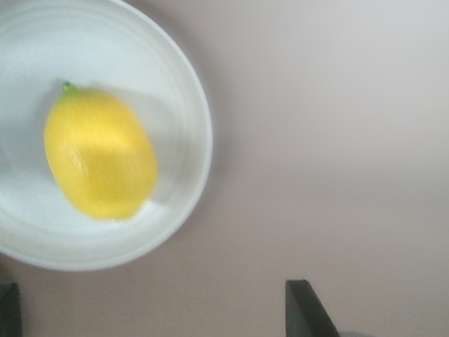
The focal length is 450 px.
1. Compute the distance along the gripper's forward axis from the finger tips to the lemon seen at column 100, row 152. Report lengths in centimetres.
Something like 10cm.
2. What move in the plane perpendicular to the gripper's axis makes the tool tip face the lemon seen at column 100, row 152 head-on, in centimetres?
The move is 3cm left and 3cm up.
